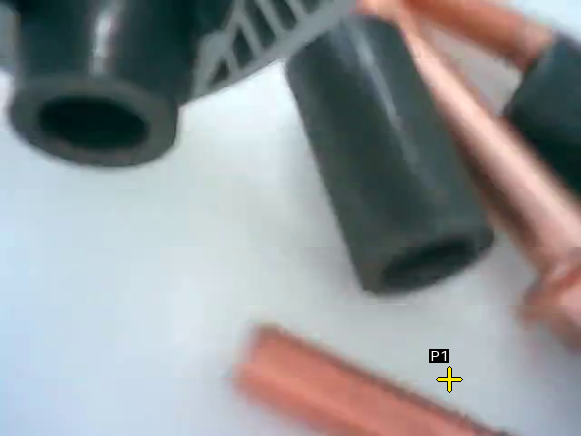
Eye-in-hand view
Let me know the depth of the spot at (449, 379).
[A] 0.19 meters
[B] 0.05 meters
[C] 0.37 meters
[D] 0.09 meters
A
